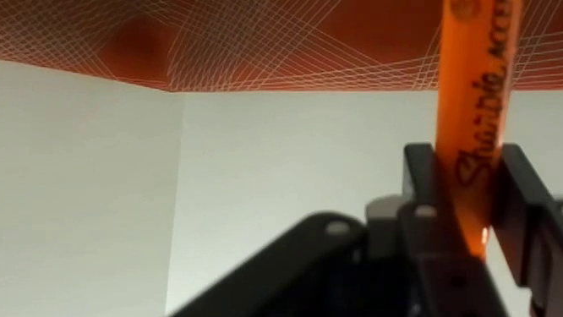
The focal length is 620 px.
shallower of the barrel at column 484, row 39 and the spot at pixel column 195, row 265 ... the barrel at column 484, row 39
shallower of the spot at pixel column 19, row 193 and the spot at pixel column 374, row 258 ... the spot at pixel column 374, row 258
shallower of the spot at pixel column 415, row 220 and the spot at pixel column 456, row 117 ... the spot at pixel column 415, row 220
